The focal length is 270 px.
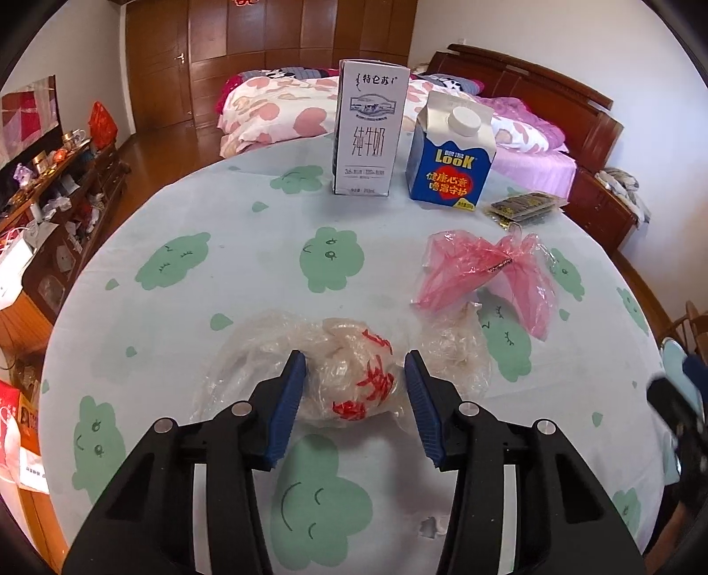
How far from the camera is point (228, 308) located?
0.16 meters

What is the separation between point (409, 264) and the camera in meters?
0.20

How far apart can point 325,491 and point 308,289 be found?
0.390 ft

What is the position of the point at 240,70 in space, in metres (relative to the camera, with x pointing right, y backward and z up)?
(-1.230, -2.045, 2.388)

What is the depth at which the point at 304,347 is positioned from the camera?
0.12m

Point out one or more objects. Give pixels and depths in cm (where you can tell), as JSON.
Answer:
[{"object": "cluttered wooden cabinet", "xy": [58, 199]}, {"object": "white milk carton", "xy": [367, 128], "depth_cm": 20.4}, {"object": "dark snack wrapper", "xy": [525, 208], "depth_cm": 25.2}, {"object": "pink plastic bag", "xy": [482, 270], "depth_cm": 15.2}, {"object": "blue Look carton", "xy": [452, 155], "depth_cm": 22.2}]

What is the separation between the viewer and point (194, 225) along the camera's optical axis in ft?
0.66

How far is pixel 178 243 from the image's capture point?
7.32 inches

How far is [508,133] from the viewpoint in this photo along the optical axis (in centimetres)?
94.7

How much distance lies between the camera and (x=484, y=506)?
0.131ft

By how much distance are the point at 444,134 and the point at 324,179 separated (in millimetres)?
129

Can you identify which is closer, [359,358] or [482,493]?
[482,493]

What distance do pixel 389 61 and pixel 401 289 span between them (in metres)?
3.83

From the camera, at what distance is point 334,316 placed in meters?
0.16

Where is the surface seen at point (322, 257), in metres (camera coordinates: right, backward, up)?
(-0.022, -0.191, 0.024)

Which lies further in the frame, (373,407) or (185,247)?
(185,247)

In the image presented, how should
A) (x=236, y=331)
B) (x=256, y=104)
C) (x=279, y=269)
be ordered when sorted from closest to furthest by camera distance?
(x=236, y=331)
(x=279, y=269)
(x=256, y=104)

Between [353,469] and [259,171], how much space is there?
28.3 centimetres
